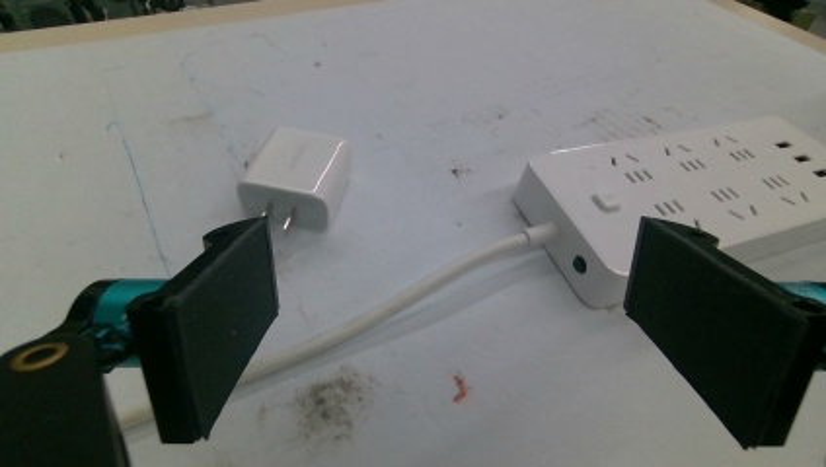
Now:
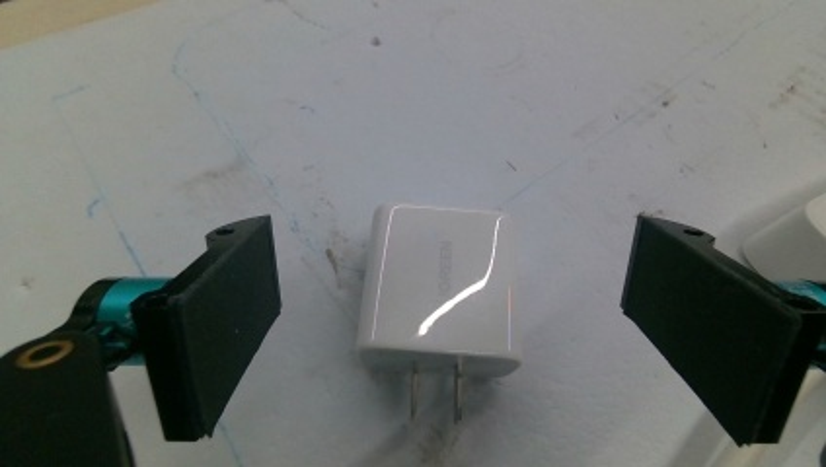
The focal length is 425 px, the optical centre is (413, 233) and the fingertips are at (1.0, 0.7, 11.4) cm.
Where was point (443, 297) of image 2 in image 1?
[290, 170]
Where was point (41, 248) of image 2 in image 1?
[74, 141]
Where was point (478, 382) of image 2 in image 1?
[312, 230]
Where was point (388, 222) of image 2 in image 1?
[274, 134]
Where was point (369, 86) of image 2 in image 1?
[303, 86]
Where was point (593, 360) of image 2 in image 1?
[389, 234]
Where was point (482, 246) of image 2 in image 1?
[324, 153]
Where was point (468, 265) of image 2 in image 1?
[311, 159]
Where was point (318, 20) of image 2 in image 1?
[283, 49]
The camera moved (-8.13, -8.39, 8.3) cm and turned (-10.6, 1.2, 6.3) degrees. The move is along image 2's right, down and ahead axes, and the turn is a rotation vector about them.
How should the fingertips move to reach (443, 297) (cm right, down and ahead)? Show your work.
Same point in image 1: (290, 170)
Lens distortion: small
Corrected for the turn = (290, 170) rotated by (10.6, -1.2, -6.3) degrees = (264, 101)
Shift in y = 101 - 297 = -196 px
Pixels from centre = 101 - 233 = -132 px
Depth = (focal length * move down - pixels from centre * move ahead) / shift = (425 * (-8.39) - (-132) * 8.3) / (-196) = (-3565.75 - (-1095.6)) / (-196) = -2470.15 / (-196) = 12.6 cm
Right of the camera = (x - centre x) * depth / focal length = (443 - 413) * 12.6 / 425 = 0.9 cm
Down from the camera = (y - centre y) * depth / focal length = (297 - 233) * 12.6 / 425 = 1.9 cm
Offset = (right, down, depth) - fingertips = (0.9, 1.9, 12.6) - (1.0, 0.7, 11.4) = (-0.1, 1.2, 1.2) cm
Between the fingers? maybe
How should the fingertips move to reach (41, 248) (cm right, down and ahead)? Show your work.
Same point in image 1: (74, 141)
Lens distortion: small
Corrected for the turn = (74, 141) rotated by (10.6, -1.2, -6.3) degrees = (28, 94)
Shift in y = 94 - 248 = -154 px
Pixels from centre = 94 - 233 = -139 px
Depth = (focal length * move down - pixels from centre * move ahead) / shift = (425 * (-8.39) - (-139) * 8.3) / (-154) = (-3565.75 - (-1153.7)) / (-154) = -2412.05 / (-154) = 15.7 cm
Right of the camera ~ -13.9 cm
Down from the camera ~ 0.5 cm
Offset = (right, down, depth) - fingertips = (-13.9, 0.5, 15.7) - (1.0, 0.7, 11.4) = (-14.9, -0.2, 4.3) cm
Between the fingers? no
